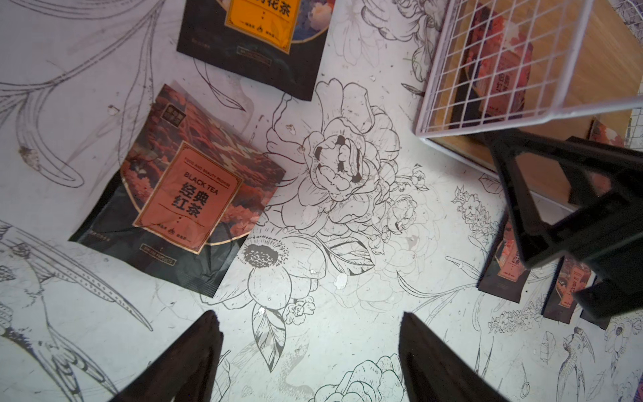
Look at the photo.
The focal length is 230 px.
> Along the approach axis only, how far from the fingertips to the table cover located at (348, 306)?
Approx. 6.1cm.
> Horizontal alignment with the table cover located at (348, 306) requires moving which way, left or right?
Right.
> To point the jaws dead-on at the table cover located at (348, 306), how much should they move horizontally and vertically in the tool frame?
Right 3.0cm; down 6.6cm.
